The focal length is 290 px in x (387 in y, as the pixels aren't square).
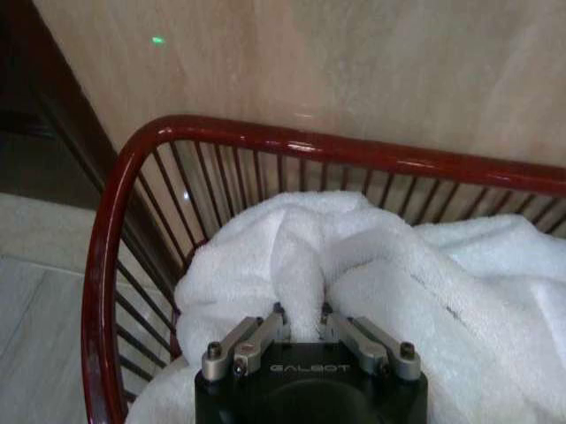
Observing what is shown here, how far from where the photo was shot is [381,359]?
121 mm

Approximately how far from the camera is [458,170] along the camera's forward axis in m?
0.212

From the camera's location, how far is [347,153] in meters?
0.219

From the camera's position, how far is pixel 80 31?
0.721 ft
